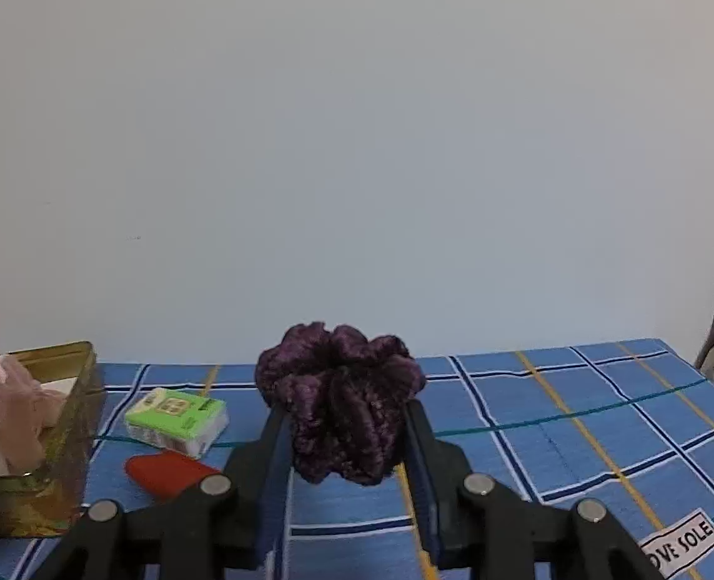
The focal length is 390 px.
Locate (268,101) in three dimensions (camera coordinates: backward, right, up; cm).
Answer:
(-29.6, -7.5, 16.4)

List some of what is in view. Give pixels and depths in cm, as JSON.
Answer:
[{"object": "purple scrunchie", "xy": [340, 401], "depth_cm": 12.0}]

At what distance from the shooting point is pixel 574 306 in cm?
38.2

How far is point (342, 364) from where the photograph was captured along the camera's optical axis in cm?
14.0

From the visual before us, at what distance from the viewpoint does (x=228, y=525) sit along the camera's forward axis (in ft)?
0.225

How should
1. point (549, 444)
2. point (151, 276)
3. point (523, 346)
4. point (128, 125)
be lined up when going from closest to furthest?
point (549, 444) < point (128, 125) < point (151, 276) < point (523, 346)

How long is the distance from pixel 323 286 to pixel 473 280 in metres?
0.146

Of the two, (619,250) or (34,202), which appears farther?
(619,250)

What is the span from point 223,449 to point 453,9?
41.7cm

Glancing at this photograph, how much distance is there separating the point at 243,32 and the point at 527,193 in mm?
302

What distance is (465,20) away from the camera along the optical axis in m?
0.278

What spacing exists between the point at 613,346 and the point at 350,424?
42.3 cm

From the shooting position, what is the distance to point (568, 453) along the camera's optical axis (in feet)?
0.759

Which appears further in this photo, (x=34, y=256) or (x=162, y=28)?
(x=34, y=256)

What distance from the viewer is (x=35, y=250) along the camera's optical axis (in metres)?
0.312

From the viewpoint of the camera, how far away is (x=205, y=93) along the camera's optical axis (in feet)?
0.943

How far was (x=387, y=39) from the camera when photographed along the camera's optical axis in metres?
0.283

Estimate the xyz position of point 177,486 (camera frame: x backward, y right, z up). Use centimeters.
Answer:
(-18.4, -10.5, -11.4)
